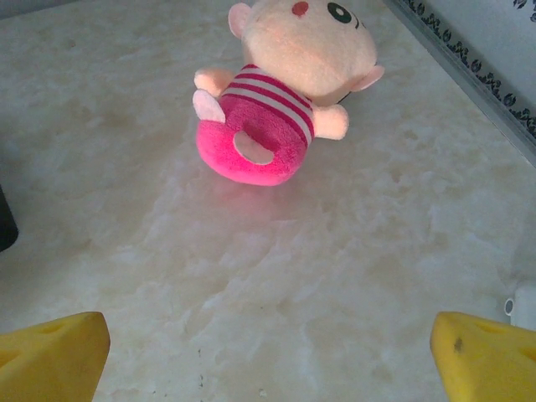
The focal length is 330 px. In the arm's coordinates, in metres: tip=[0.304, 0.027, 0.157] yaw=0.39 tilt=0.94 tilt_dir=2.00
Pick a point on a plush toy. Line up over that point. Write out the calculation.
Plush toy: pixel (310, 52)
Spot straight below the gripper: (281, 357)
Error right in the image: about 0.028 m
Error up in the image: about 0.203 m
Image right, in the arm's axes = (cos(yaw), sin(yaw)) = (cos(0.39), sin(0.39)) = (0.925, 0.380)
Image up, in the arm's axes = (-sin(yaw), cos(yaw)) = (-0.380, 0.925)
Move = error right * image right + error up * image up = 0.028 * (0.925, 0.380) + 0.203 * (-0.380, 0.925) = (-0.051, 0.198) m
Goal = tip + move = (0.304, 0.027) + (-0.051, 0.198) = (0.253, 0.225) m
Length of the move = sqrt((-0.051)^2 + 0.198^2) = 0.204 m
Lined up before the move (within 0.02 m)? 0.204 >= 0.02, so no
